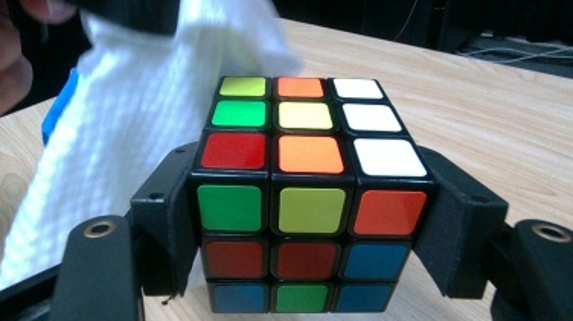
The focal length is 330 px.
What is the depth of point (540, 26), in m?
1.623
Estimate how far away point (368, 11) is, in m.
1.410
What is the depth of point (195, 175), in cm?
6.7
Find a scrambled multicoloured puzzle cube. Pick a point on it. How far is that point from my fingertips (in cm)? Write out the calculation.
Where the fingertips would meet: at (293, 171), depth ≈ 11.2 cm
Scrambled multicoloured puzzle cube: at (308, 198), depth ≈ 6.9 cm
Ahead = object depth - fingertip depth = 6.9 - 11.2 = -4.3 cm
Right of the fingertips ≈ 0.0 cm
Down from the fingertips ≈ 0.3 cm
Straight-line distance = sqrt(ahead^2 + right^2 + down^2) = sqrt((-4.3)^2 + 0.0^2 + 0.3^2) = 4.3 cm
